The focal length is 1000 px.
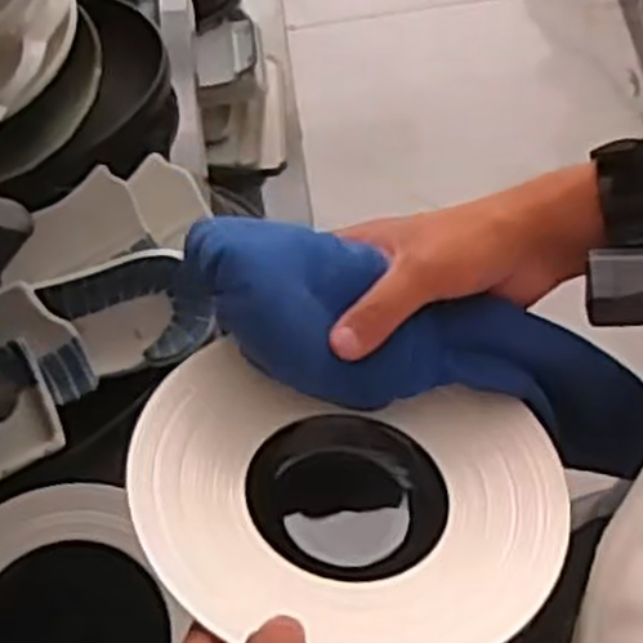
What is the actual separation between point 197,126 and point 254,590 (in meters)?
1.110

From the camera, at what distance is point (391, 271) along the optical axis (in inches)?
18.51

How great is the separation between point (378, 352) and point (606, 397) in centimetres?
12.5

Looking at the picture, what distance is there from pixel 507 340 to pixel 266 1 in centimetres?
134.6

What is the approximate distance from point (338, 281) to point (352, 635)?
0.519ft

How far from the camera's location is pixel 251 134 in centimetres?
148.4

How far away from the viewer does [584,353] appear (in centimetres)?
50.7

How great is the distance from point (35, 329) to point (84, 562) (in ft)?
0.588

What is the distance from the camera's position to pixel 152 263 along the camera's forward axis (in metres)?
0.771

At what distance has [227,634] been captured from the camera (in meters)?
0.393

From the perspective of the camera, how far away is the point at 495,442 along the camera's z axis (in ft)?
1.580

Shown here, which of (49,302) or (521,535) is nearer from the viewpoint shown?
(521,535)

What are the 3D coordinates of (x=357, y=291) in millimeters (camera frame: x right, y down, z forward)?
(17, -14, 472)

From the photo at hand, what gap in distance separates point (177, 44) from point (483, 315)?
102.8 cm

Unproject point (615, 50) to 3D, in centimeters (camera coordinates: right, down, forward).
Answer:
(52.3, -48.1, 175.0)

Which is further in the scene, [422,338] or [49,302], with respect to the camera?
[49,302]

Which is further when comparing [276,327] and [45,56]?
[45,56]

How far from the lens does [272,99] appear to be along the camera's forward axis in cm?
151.4

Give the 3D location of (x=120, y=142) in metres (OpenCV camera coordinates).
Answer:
(-0.184, -0.164, 0.914)

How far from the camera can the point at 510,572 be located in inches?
16.89

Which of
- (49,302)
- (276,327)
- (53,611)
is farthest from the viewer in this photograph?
(49,302)

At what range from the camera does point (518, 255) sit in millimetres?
479

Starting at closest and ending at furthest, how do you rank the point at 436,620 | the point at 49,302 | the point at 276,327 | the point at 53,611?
1. the point at 436,620
2. the point at 276,327
3. the point at 53,611
4. the point at 49,302
